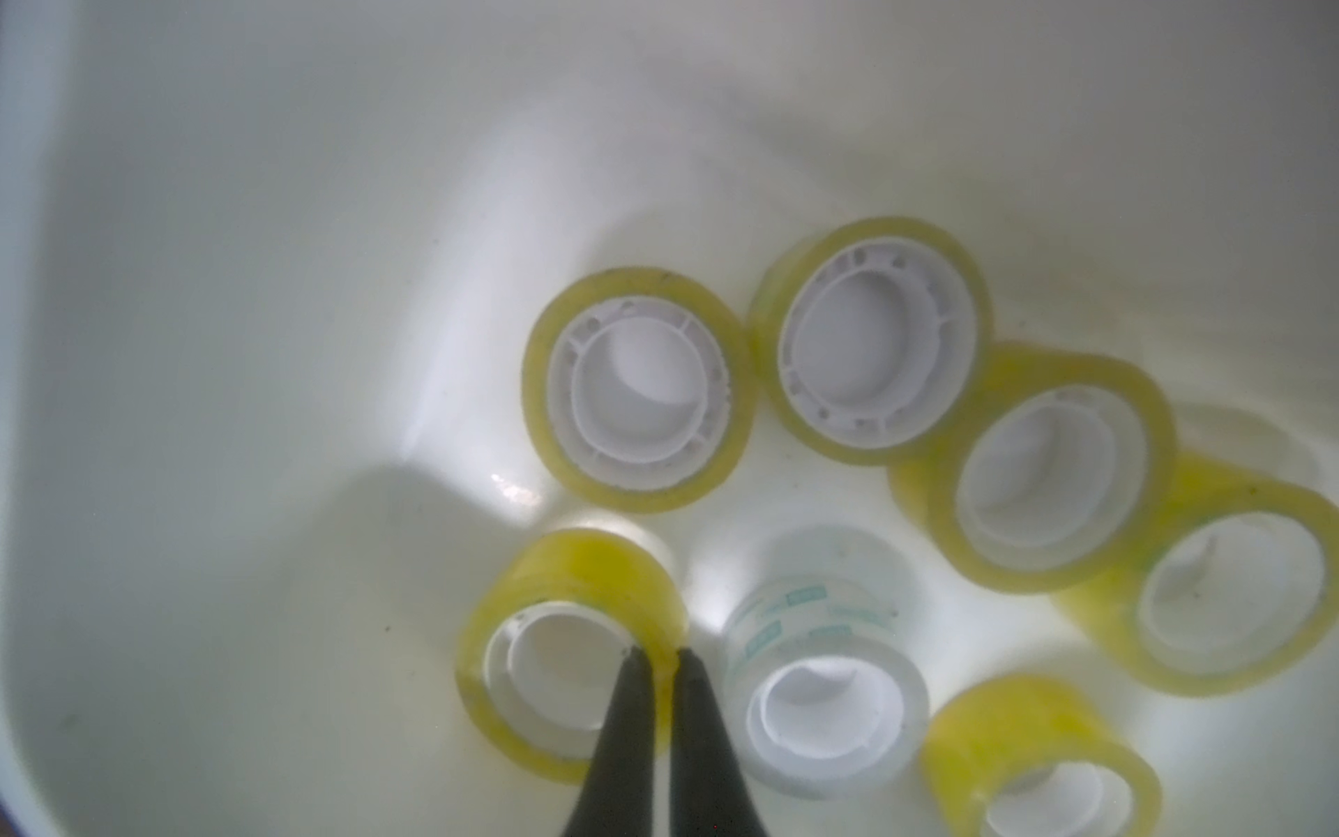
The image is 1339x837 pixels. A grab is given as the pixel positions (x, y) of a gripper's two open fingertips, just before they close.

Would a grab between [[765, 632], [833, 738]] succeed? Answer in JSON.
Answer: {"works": false, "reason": "too_narrow"}

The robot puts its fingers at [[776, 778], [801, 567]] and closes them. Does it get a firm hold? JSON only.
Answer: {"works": true}

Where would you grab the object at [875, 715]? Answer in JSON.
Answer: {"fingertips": [[694, 713], [953, 644]]}

